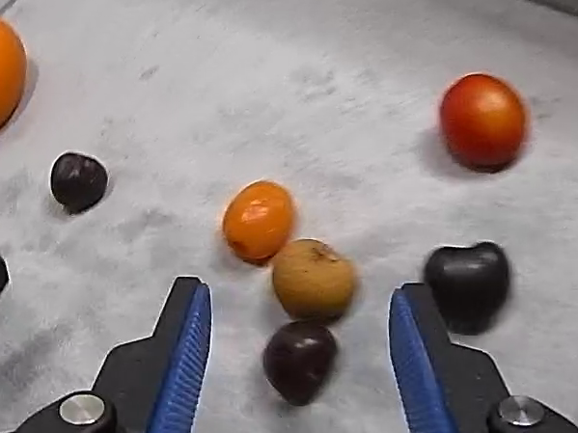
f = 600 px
Prompt: Of the red tomato @ (x=483, y=121) and the brown longan, how many sit further right in the photo than the brown longan: none or one?
Response: one

Prompt: From which side of the photo should a sideways-moving cover start so that the red tomato @ (x=483, y=121) stays visible longer than the brown longan, left or right?
Response: left

